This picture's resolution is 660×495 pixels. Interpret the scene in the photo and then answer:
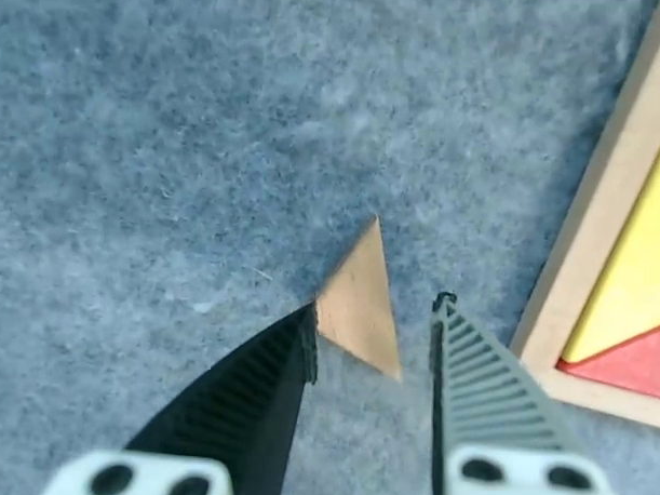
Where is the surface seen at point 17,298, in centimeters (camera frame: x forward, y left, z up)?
(14.4, 9.2, -1.5)

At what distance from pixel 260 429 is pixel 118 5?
103 millimetres

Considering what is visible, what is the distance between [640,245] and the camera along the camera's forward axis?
11.7 centimetres

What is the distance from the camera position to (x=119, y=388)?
153 millimetres

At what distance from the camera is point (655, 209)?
11.4cm

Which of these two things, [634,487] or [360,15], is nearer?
[360,15]

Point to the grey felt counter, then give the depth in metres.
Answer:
(149,151), 0.128 metres

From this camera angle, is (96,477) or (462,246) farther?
(462,246)

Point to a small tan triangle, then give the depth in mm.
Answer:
(359, 315), 132 mm

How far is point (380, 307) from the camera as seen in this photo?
133 mm

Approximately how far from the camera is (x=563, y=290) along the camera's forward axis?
123 mm

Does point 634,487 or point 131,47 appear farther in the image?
point 634,487

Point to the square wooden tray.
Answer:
(591, 238)

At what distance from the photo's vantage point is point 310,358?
0.403 ft

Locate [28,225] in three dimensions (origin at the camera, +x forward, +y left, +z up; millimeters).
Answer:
(137, 84, 6)

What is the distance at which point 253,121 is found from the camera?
0.124 metres

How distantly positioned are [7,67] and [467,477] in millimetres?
139

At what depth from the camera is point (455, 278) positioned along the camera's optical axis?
5.27 inches

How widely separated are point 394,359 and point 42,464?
12.5cm
